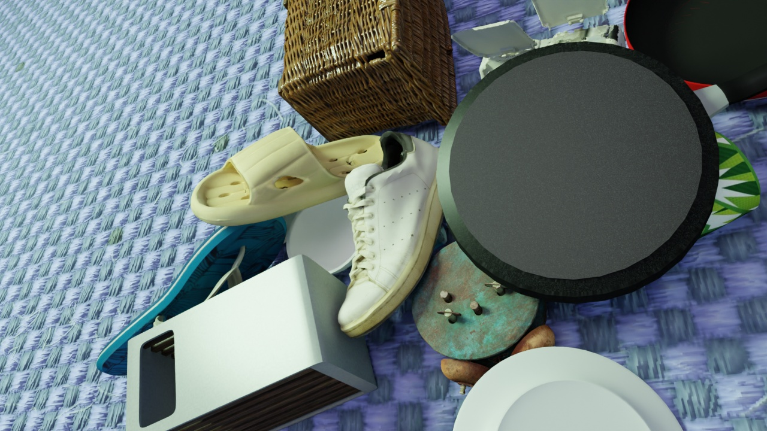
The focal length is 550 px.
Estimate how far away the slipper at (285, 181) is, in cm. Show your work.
Edge pixels: (190, 204), (379, 139)
True size across the line of sight ≈ 22.8 cm
Apparent size = √((379 − 190)² + (204 − 139)²) = 200 px
Depth = focal length × true size ÷ apparent size = 550 × 22.8 ÷ 200 = 62.7 cm
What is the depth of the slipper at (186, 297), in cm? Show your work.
Edge pixels: (96, 363), (286, 222)
True size across the line of sight ≈ 28.1 cm
Apparent size = √((286 − 96)² + (363 − 222)²) = 237 px
Depth = focal length × true size ÷ apparent size = 550 × 28.1 ÷ 237 = 65.2 cm
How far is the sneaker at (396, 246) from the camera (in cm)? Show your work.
Edge pixels: (387, 131), (375, 327)
True size across the line of sight ≈ 20.3 cm
Apparent size = √((387 − 375)² + (327 − 131)²) = 196 px
Depth = focal length × true size ÷ apparent size = 550 × 20.3 ÷ 196 = 57.0 cm
